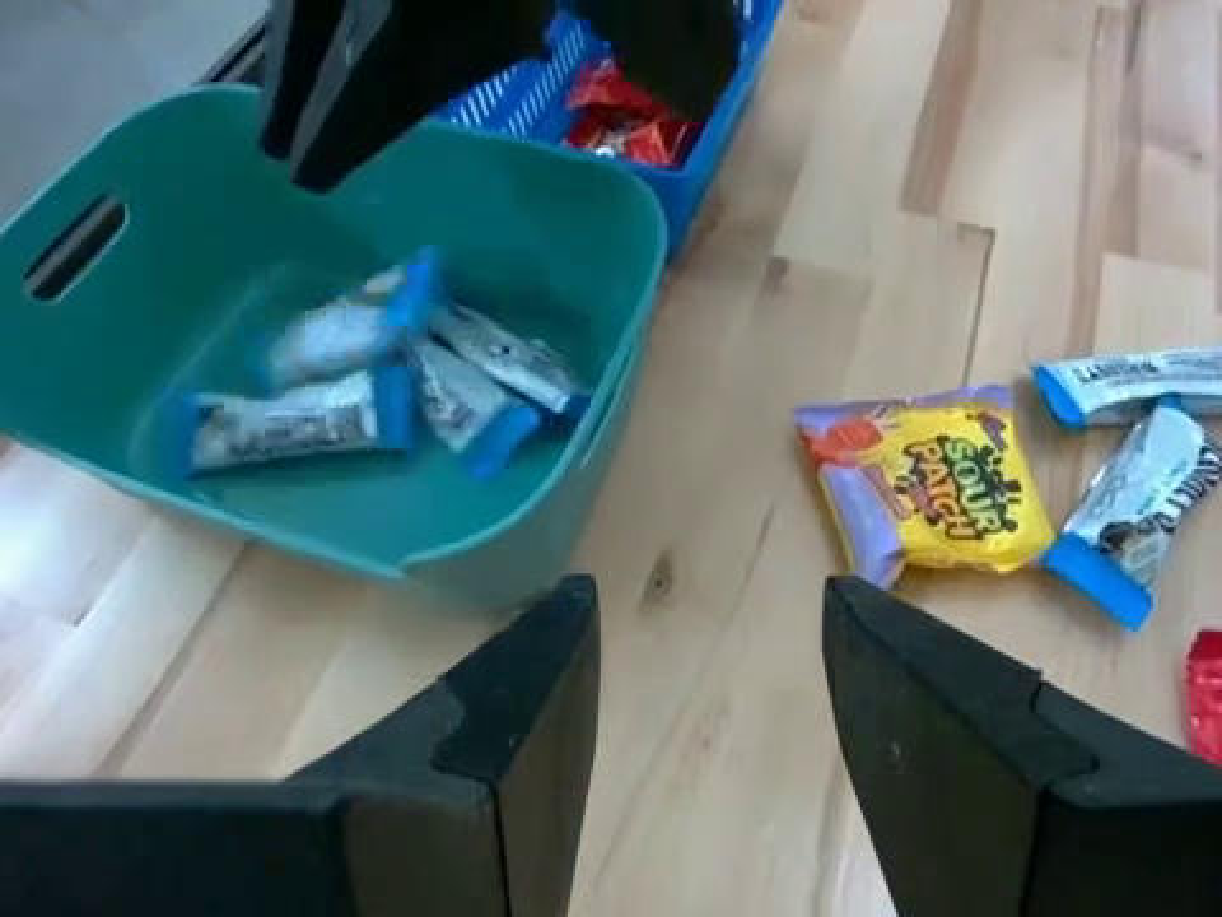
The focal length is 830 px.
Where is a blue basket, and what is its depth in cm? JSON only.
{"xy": [515, 103], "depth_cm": 36.8}
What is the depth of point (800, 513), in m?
0.284
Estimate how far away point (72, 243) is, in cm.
28.2
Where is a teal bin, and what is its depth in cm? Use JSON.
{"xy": [62, 365], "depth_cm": 27.9}
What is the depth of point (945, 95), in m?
0.396
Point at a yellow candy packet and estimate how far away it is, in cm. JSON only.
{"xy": [927, 485], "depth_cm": 27.3}
